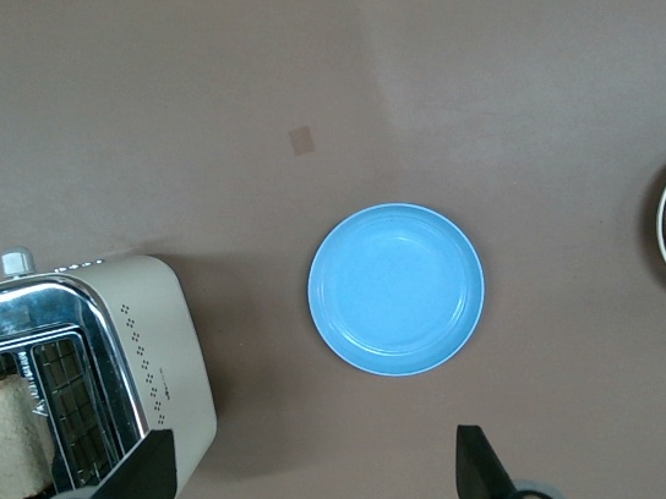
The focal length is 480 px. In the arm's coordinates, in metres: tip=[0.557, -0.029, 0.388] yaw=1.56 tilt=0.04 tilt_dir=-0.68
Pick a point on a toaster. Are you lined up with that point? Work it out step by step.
Toaster: pixel (98, 333)
Spot straight below the gripper: (349, 272)
Offset right in the picture ≈ -0.198 m
Offset up in the picture ≈ -0.021 m
Picture right, in the arm's axes = (cos(yaw), sin(yaw)) = (cos(1.56), sin(1.56)) = (0.011, 1.000)
Picture up, in the arm's axes = (-sin(yaw), cos(yaw)) = (-1.000, 0.011)
Move = offset right × picture right + offset up × picture up = -0.198 × (0.011, 1.000) + (-0.021) × (-1.000, 0.011) = (0.019, -0.198) m
New position = tip + move = (0.557, -0.029) + (0.019, -0.198) = (0.576, -0.227) m
Length of the move = √(0.019² + (-0.198)²) = 0.199 m
Lined up (within 0.02 m)? 0.199 ≥ 0.02, so no
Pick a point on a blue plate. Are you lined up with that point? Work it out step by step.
Blue plate: pixel (396, 289)
Spot straight below the gripper: (349, 272)
Offset right in the picture ≈ 0.054 m
Offset up in the picture ≈ -0.020 m
Picture right, in the arm's axes = (cos(yaw), sin(yaw)) = (cos(1.56), sin(1.56)) = (0.011, 1.000)
Picture up, in the arm's axes = (-sin(yaw), cos(yaw)) = (-1.000, 0.011)
Move = offset right × picture right + offset up × picture up = 0.054 × (0.011, 1.000) + (-0.020) × (-1.000, 0.011) = (0.021, 0.054) m
New position = tip + move = (0.557, -0.029) + (0.021, 0.054) = (0.578, 0.025) m
Length of the move = √(0.021² + 0.054²) = 0.058 m
Lined up (within 0.02 m)? 0.058 ≥ 0.02, so no
